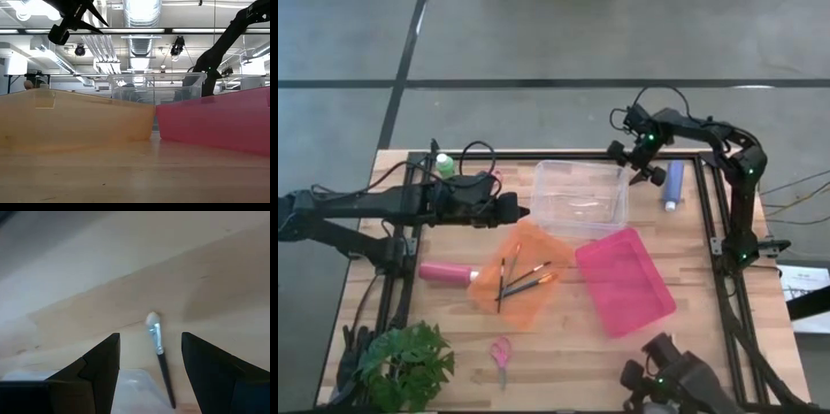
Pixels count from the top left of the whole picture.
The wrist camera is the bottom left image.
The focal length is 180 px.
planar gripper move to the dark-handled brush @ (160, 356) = 0.008 meters right and 0.029 meters down
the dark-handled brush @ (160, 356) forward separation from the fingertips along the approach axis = 0.029 meters
